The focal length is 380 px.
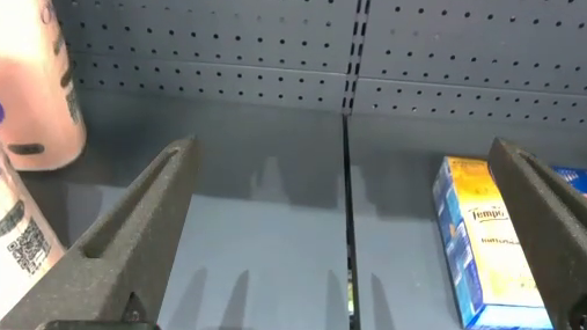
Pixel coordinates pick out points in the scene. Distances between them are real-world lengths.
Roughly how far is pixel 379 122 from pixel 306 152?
0.366ft

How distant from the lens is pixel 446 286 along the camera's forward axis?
0.315 metres

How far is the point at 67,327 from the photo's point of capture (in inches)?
2.53

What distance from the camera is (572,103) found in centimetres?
46.2

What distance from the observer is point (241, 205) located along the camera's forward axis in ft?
1.211

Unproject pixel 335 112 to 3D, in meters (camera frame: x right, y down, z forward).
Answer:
(0.055, -0.065, 0.480)

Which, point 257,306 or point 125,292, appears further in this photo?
point 257,306

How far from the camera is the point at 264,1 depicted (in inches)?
15.88

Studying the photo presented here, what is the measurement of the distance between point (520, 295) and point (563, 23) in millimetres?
309

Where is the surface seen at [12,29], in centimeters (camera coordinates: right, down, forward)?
(-20.3, -9.8, 28.8)

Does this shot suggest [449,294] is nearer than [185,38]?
Yes

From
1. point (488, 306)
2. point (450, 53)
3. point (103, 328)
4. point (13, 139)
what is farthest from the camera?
point (450, 53)

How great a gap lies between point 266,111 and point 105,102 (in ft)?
0.636

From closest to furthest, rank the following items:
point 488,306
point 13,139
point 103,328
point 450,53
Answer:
point 103,328 → point 488,306 → point 13,139 → point 450,53

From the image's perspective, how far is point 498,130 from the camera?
472mm

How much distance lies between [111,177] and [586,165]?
53.0 cm

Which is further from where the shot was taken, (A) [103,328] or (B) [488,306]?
(B) [488,306]

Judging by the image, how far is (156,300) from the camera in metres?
0.092

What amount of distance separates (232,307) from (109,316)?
0.242 metres

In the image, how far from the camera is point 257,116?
468mm

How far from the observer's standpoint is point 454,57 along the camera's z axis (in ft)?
1.400

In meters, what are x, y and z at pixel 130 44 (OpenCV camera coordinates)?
(-0.186, -0.139, 0.449)

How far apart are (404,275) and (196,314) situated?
171 mm
